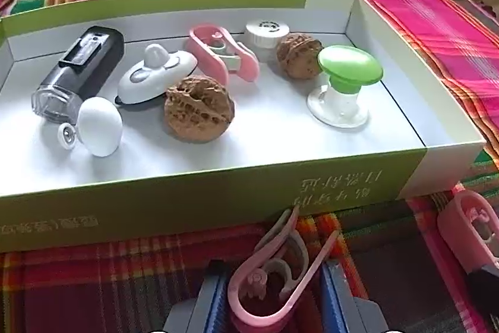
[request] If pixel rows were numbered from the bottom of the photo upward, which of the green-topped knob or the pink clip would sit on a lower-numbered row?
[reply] The pink clip.
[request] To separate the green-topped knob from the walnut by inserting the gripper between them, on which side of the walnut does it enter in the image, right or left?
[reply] Right.
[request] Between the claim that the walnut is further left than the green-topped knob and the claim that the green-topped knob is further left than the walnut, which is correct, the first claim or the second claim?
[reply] The first claim.
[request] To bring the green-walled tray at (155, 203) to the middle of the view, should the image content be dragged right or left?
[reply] Right.
